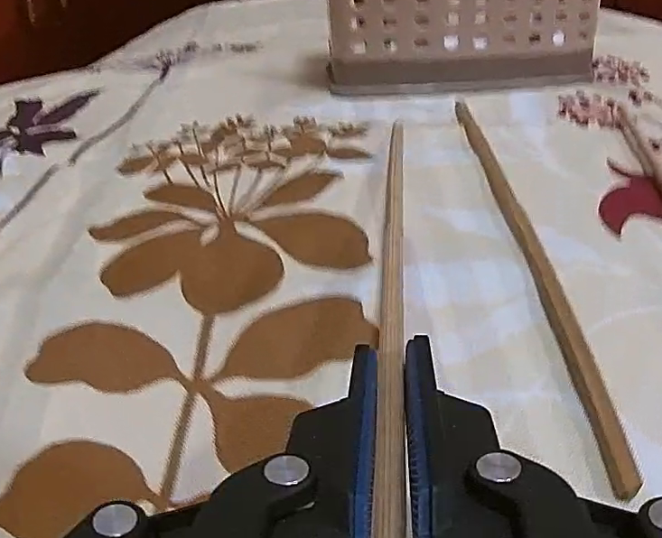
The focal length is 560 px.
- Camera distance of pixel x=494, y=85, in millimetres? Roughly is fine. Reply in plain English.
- It's 334mm away.
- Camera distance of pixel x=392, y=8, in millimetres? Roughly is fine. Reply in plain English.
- It's 304mm away.
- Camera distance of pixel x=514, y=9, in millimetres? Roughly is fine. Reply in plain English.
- It's 304mm away.
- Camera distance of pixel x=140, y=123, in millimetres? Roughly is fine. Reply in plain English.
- It's 339mm away.
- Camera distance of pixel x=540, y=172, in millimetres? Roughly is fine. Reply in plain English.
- It's 258mm away.
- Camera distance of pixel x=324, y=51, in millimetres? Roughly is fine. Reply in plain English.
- It's 417mm away.
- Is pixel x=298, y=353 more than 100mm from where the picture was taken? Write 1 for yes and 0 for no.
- 1
